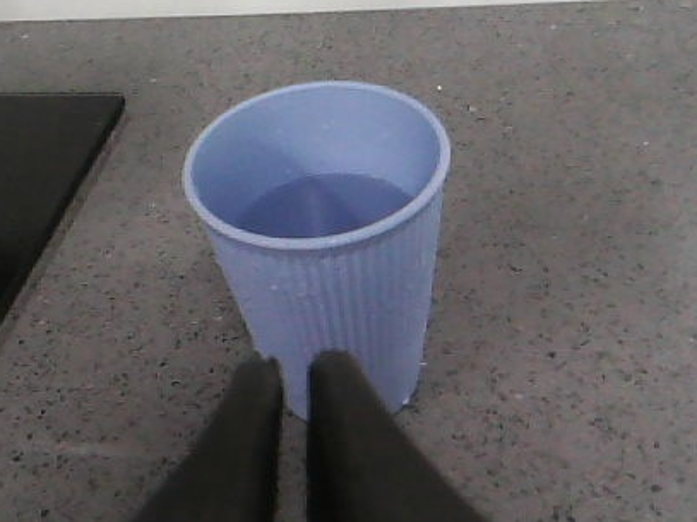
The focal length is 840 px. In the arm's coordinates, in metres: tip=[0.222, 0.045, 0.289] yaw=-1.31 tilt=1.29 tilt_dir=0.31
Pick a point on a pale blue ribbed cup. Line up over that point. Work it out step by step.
Pale blue ribbed cup: pixel (314, 183)
Where the gripper would land: (304, 418)
Offset right in the image ≈ -0.008 m
Offset up in the image ≈ 0.172 m
Image right, in the arm's axes = (cos(yaw), sin(yaw)) = (cos(-1.31), sin(-1.31)) = (0.258, -0.966)
Image up, in the arm's axes = (-sin(yaw), cos(yaw)) = (0.966, 0.258)
Move = offset right × image right + offset up × image up = -0.008 × (0.258, -0.966) + 0.172 × (0.966, 0.258) = (0.164, 0.052) m
New position = tip + move = (0.222, 0.045) + (0.164, 0.052) = (0.386, 0.097) m
Distance to move = √(0.164² + 0.052²) = 0.172 m
Lined up already (within 0.02 m)? 0.172 ≥ 0.02, so no
